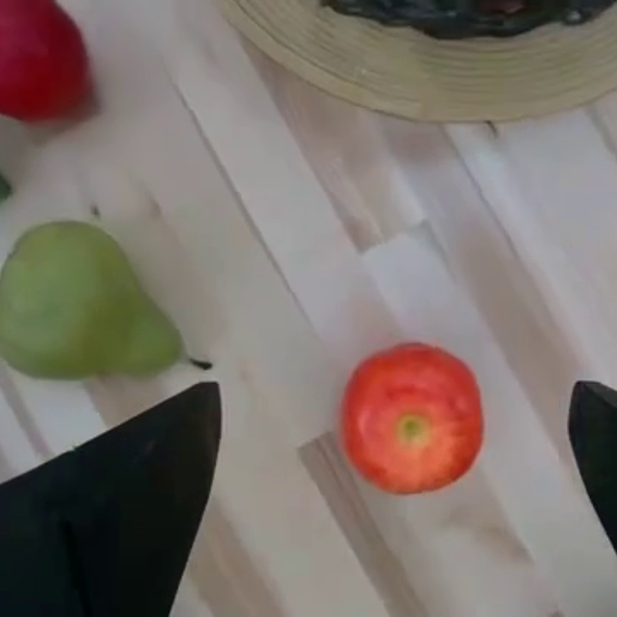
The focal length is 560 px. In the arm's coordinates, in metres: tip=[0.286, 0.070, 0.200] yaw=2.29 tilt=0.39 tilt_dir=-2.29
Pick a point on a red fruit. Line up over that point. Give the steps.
Red fruit: at (413, 417)
Spot straight below the gripper: (386, 360)
Error right in the picture ≈ 0.013 m
Error up in the picture ≈ -0.026 m
Picture right, in the arm's axes = (cos(yaw), sin(yaw)) = (cos(2.29), sin(2.29)) = (-0.659, 0.752)
Picture up, in the arm's axes = (-sin(yaw), cos(yaw)) = (-0.752, -0.659)
Move = error right * picture right + error up * picture up = 0.013 * (-0.659, 0.752) + (-0.026) * (-0.752, -0.659) = (0.011, 0.027) m
Target = tip + move = (0.286, 0.070) + (0.011, 0.027) = (0.297, 0.097) m
Length of the move = sqrt(0.011^2 + 0.027^2) = 0.029 m
Already lined up (within 0.02 m)? 0.029 >= 0.02, so no
